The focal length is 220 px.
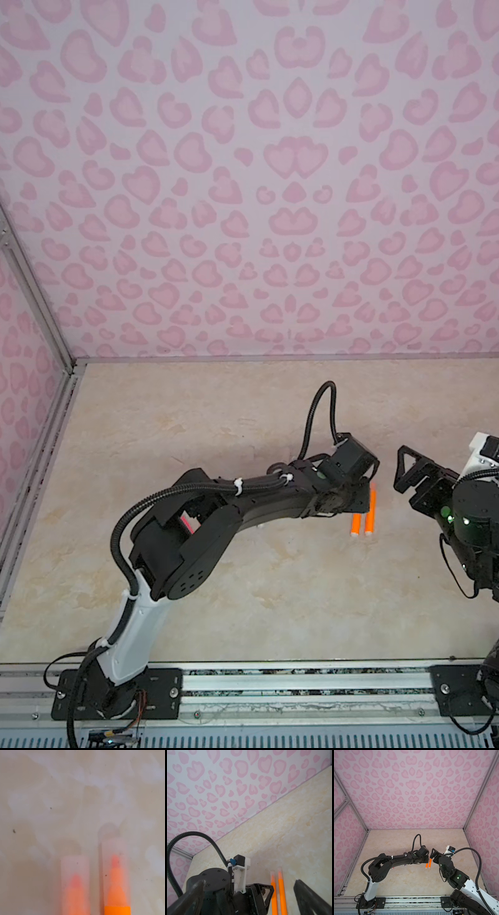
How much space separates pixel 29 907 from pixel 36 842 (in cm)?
3.3

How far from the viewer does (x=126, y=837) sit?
140 millimetres

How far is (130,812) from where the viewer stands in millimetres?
144

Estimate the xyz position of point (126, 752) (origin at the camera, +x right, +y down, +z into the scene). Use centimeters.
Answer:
(2.8, -4.7, 14.9)

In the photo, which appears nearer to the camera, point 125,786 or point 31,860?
point 31,860

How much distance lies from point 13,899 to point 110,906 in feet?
0.17

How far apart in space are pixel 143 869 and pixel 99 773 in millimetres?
63

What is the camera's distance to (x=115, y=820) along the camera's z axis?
0.14 m

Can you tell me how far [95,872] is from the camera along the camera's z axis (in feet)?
0.42

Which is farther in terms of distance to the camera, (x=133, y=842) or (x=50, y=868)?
(x=133, y=842)

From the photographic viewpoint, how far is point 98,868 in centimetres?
12.8

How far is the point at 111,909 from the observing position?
4.62 inches

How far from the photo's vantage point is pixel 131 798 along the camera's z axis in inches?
5.73

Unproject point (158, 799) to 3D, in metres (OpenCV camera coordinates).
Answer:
(0.052, -0.020, 0.154)

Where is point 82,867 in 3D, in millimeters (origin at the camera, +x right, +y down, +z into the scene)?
(-1, 20, 124)

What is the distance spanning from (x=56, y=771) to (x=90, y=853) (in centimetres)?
4.8

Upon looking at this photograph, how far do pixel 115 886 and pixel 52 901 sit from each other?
3.8 centimetres

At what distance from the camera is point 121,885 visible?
0.418 feet

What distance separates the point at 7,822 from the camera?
11.2cm
